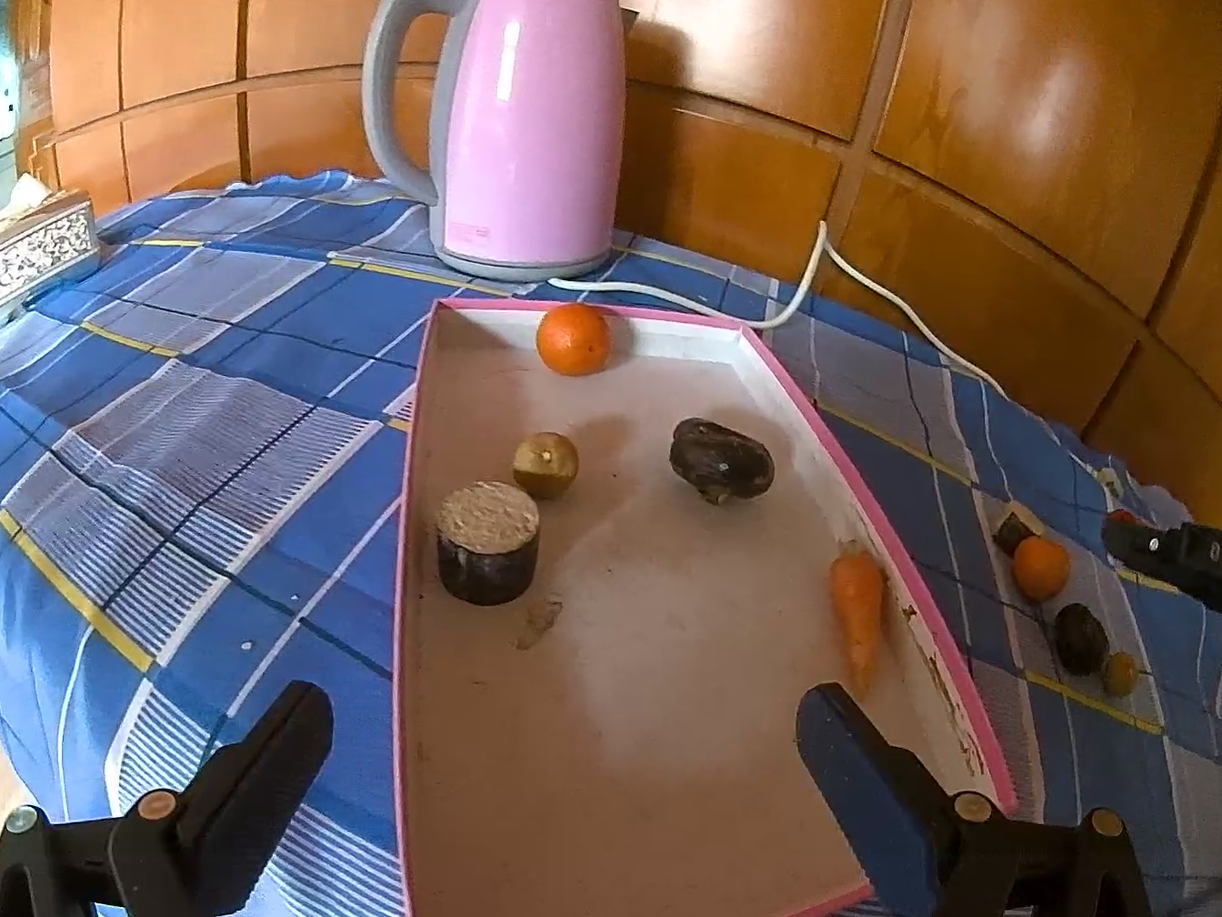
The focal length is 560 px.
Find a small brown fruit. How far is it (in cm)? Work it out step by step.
Position in the image: (545, 464)
Endpoints: (545, 432), (545, 499)
Apparent span = 499 − 432 = 67 px
True span ≈ 2.6 cm
Distance = focal length × true span / apparent span = 560 × 2.6 / 67 = 21.7 cm
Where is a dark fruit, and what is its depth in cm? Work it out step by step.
Position in the image: (720, 459)
Endpoints: (670, 445), (770, 486)
Apparent span = √((770 − 670)² + (486 − 445)²) = 108 px
True span ≈ 4.6 cm
Distance = focal length × true span / apparent span = 560 × 4.6 / 108 = 23.9 cm
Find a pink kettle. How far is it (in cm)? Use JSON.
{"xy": [522, 131], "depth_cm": 30.5}
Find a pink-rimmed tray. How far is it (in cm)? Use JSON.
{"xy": [780, 584], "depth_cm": 21.3}
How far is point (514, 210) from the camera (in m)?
0.345
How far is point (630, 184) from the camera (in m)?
0.481
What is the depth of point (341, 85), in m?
0.486
